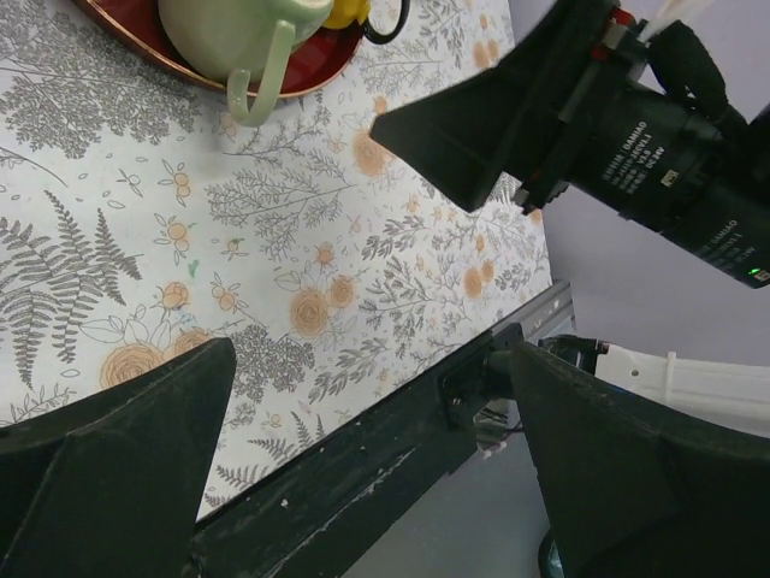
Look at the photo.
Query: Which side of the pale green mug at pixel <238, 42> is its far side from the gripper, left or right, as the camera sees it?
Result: left
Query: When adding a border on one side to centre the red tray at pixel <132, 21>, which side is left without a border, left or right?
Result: right
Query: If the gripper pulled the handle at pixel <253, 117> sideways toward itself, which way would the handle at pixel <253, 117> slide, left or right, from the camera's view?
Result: right
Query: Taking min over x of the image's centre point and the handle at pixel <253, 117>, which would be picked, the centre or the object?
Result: the object
